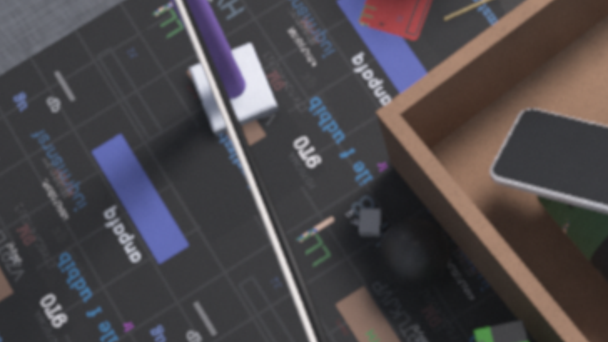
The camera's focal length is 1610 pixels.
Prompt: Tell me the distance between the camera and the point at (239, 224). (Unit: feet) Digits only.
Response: 4.4

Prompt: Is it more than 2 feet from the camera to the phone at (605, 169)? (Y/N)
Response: Y

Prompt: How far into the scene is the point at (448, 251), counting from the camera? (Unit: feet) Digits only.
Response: 4.1

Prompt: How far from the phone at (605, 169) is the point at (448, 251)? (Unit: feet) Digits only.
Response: 0.5

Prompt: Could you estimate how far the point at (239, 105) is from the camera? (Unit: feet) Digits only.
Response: 4.4

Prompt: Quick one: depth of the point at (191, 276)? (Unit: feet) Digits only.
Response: 4.3

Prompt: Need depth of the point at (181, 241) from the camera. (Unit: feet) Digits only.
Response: 4.4

